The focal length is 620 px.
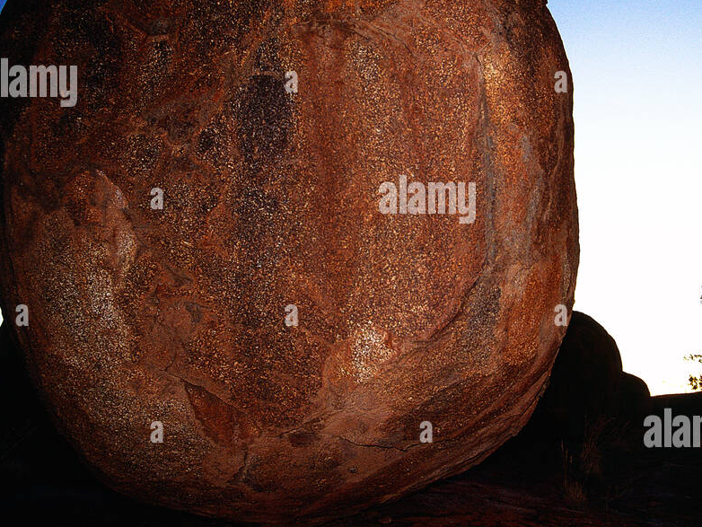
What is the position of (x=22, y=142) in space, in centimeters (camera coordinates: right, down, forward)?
(-154, -58, 316)

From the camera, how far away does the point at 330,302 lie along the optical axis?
286cm

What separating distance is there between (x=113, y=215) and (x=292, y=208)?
0.83m

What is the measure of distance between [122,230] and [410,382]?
4.91ft

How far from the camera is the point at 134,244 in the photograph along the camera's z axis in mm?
2975

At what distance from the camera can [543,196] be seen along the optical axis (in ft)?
10.1

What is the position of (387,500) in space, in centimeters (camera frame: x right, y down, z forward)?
(21, 134, 357)

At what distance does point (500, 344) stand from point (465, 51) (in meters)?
1.43

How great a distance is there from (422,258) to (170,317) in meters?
1.19

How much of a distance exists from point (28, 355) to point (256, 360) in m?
1.26

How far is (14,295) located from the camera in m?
3.29

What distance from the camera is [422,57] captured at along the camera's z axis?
2.84 meters

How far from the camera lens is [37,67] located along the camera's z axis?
3.16 m

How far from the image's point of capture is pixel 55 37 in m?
3.14

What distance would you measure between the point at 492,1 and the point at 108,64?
1.85 meters

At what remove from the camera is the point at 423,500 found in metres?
4.60

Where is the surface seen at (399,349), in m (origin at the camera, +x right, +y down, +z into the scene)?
(0.23, 0.40, 2.89)

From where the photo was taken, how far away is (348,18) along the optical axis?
112 inches
